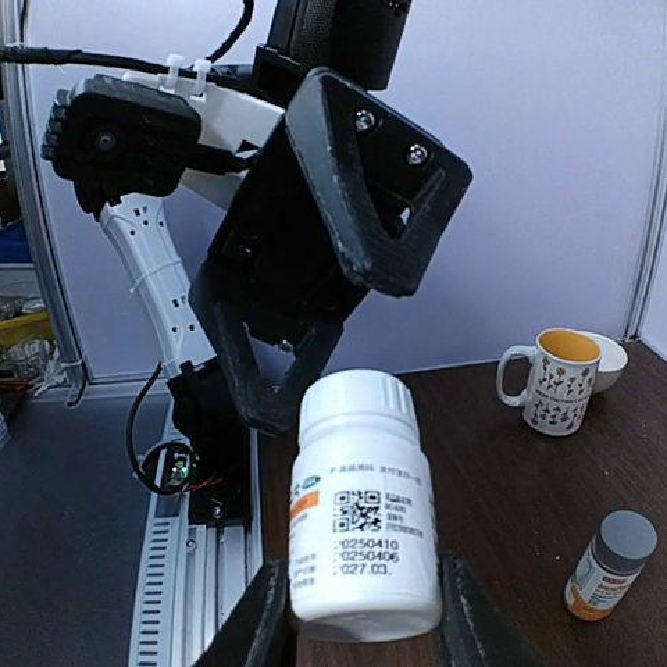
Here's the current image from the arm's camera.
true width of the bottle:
2.9 centimetres
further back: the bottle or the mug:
the mug
